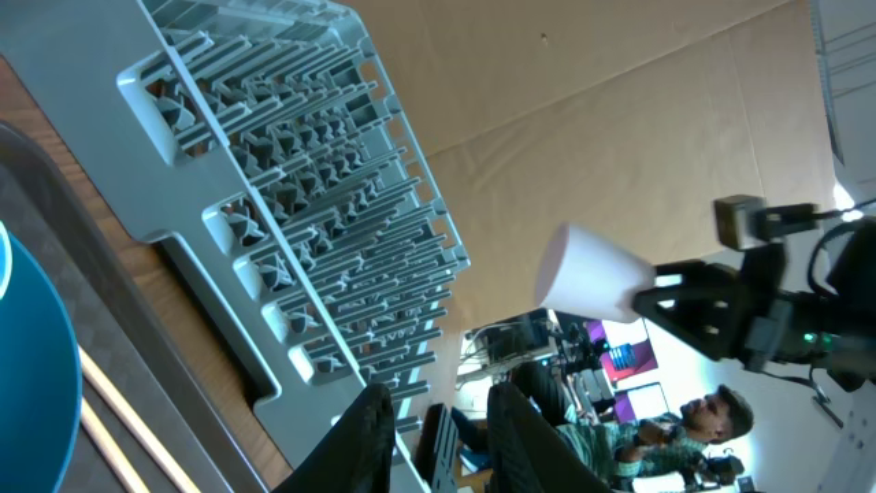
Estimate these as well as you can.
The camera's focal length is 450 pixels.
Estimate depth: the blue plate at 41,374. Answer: about 20.4 cm
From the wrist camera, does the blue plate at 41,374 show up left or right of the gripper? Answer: left
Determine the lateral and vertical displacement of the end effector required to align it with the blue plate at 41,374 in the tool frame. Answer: left: 18.4 cm, then down: 7.0 cm
